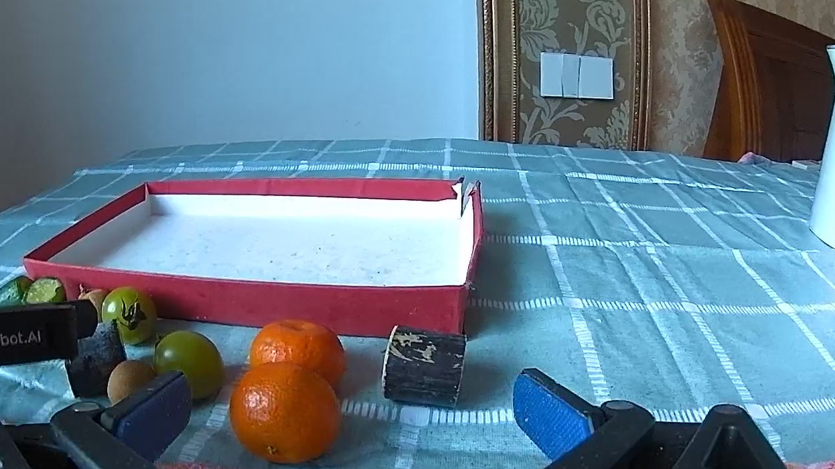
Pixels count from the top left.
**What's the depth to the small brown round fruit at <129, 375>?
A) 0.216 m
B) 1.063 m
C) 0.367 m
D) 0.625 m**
A

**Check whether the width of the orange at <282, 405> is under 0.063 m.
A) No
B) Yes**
B

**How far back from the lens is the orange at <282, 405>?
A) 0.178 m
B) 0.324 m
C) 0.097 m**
A

